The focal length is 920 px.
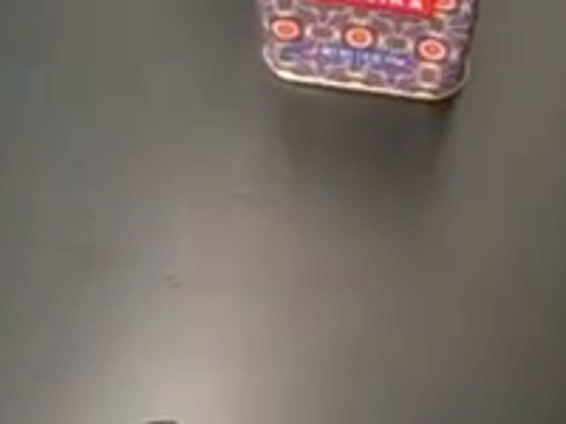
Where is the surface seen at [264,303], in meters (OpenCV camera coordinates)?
(-0.005, 0.028, 0.278)

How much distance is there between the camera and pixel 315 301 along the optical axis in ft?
0.912

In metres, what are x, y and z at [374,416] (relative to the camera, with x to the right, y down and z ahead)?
(0.027, 0.060, 0.261)

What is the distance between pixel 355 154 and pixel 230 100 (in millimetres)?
46

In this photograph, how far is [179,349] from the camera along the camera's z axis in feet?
0.895

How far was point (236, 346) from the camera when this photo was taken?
272 mm

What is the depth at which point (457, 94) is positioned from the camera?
12.16 inches

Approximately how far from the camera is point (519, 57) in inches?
12.44

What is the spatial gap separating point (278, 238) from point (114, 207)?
53 millimetres

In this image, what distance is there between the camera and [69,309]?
0.280 metres

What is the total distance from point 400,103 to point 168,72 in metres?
0.079

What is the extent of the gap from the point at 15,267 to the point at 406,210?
0.123 meters

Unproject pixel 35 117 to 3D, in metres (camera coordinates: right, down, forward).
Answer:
(-0.081, -0.030, 0.312)

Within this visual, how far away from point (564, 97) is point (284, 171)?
9.7cm

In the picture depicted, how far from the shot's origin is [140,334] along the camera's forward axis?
0.904ft

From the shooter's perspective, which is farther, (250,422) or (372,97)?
(372,97)

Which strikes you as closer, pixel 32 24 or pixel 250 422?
pixel 250 422

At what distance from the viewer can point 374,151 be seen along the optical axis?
11.85 inches

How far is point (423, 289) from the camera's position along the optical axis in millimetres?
278

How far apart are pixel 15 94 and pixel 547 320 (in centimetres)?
18.8
